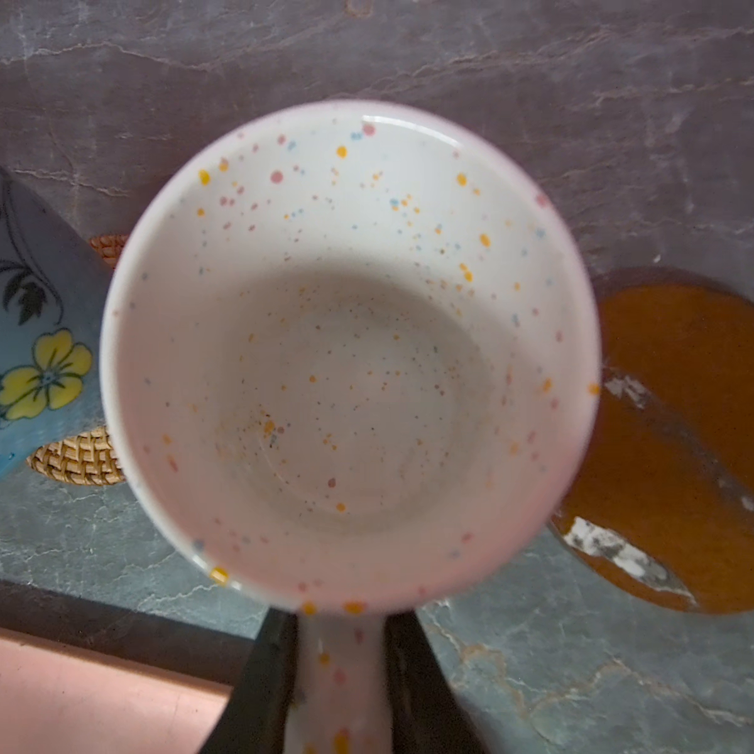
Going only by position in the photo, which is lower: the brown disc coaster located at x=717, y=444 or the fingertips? the fingertips
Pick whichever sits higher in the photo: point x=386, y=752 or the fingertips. the fingertips
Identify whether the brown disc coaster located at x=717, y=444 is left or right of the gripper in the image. right
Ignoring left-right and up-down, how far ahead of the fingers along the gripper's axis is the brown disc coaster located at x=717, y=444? around 58 mm
